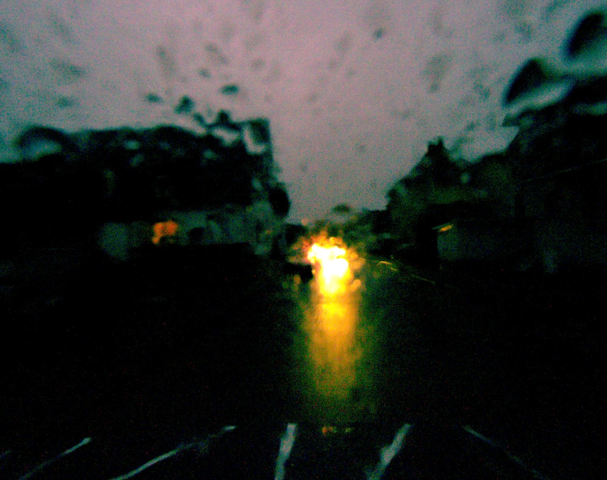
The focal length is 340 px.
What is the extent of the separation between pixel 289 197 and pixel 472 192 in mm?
22554

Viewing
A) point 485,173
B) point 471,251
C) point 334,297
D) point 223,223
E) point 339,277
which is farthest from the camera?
point 485,173

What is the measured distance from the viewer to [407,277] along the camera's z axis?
60.0ft

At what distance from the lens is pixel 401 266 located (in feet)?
82.6

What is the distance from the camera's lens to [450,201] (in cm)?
3479

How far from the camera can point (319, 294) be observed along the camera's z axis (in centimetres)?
1244

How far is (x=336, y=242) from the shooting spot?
77374 millimetres

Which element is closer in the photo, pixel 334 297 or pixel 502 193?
pixel 334 297

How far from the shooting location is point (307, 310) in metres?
9.32

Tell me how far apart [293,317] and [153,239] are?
13899 mm

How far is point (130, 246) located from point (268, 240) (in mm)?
10674

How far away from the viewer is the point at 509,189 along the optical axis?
17601 mm

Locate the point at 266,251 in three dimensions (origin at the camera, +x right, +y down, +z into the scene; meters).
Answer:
(-2.66, 0.87, 24.38)

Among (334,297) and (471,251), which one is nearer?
(334,297)

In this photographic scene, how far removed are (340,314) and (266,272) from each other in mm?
13956

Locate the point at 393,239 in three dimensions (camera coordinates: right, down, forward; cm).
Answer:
(1140, -4, 4364)

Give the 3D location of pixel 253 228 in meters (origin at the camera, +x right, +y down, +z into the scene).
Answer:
(-2.87, -0.61, 19.08)

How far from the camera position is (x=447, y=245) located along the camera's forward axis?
17.3 m

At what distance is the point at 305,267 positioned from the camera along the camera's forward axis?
18918 millimetres

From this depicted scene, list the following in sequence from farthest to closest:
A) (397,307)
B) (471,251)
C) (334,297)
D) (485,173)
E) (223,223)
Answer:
1. (485,173)
2. (223,223)
3. (471,251)
4. (334,297)
5. (397,307)

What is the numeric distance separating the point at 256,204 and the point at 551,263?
14768 millimetres

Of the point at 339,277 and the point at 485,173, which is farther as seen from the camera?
the point at 485,173

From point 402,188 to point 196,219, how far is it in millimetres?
23785
